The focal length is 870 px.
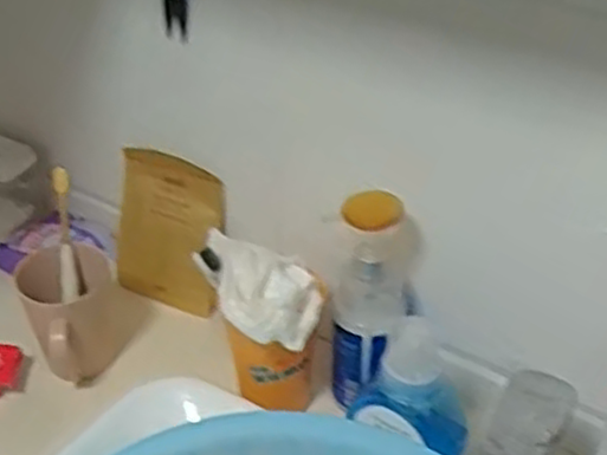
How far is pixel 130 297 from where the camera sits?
79.0cm

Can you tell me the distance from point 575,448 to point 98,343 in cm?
40.9

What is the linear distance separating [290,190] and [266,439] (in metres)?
0.255

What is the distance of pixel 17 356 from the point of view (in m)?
0.759

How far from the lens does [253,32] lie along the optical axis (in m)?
0.728

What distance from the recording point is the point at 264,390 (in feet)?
2.361

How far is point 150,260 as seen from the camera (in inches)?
33.74

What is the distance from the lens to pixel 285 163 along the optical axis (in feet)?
2.462

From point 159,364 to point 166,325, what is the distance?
3.9 centimetres

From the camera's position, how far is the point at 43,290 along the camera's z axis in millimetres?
755

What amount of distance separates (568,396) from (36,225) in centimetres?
60.4

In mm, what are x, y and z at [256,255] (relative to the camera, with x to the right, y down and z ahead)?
(-37, 23, 682)

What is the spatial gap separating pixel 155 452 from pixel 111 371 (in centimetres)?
27.1

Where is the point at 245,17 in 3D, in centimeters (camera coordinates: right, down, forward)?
(-4.8, -16.8, 72.1)

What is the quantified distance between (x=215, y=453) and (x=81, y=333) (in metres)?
0.233

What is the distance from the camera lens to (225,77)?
749mm

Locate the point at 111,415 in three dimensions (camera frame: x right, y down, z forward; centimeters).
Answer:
(-15.1, 14.9, 67.1)

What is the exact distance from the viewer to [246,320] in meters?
0.627

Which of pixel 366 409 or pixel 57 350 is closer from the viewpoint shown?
pixel 366 409

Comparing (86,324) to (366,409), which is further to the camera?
(86,324)
